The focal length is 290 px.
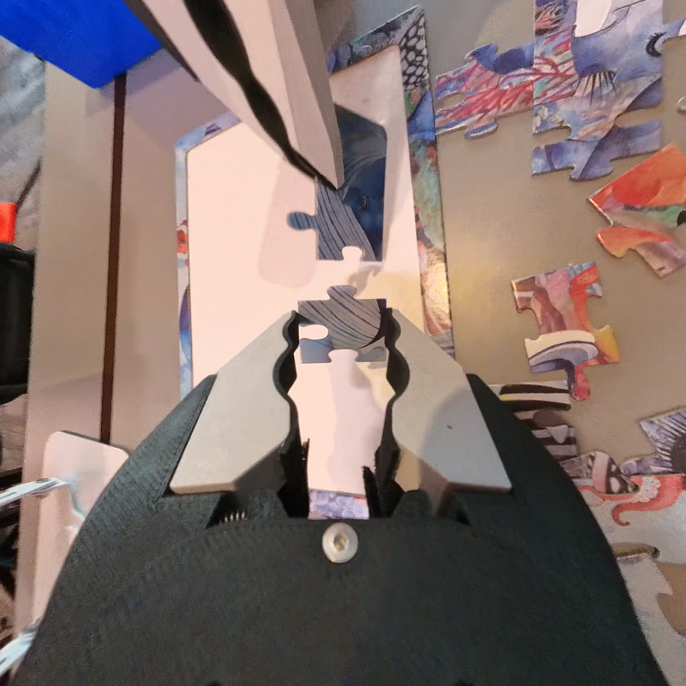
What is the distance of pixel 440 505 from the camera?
0.212 ft

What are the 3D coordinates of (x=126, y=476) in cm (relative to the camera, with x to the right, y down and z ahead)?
(-4.8, 2.9, 6.3)

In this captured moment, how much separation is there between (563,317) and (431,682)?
0.147m

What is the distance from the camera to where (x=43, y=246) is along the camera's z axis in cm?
35.3

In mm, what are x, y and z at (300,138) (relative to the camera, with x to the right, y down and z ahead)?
(-17, -81, 113)

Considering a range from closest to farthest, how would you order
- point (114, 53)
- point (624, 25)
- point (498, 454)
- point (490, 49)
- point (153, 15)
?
point (498, 454), point (153, 15), point (624, 25), point (490, 49), point (114, 53)

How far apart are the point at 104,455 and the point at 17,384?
1.100 m

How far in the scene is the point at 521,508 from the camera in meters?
0.058

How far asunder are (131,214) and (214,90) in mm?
225

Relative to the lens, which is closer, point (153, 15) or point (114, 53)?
point (153, 15)

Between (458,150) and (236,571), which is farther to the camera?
(458,150)

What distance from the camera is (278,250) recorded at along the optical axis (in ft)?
0.677

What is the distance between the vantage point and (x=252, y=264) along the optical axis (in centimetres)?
21.6

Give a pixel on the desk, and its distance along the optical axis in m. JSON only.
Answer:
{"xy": [482, 259], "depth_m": 0.152}

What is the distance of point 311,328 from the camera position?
0.155m

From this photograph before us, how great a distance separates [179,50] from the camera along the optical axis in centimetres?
11.3

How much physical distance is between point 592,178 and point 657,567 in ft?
0.559

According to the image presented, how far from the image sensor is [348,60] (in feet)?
0.619

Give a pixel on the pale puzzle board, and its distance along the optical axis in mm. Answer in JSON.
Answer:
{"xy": [237, 230], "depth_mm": 223}
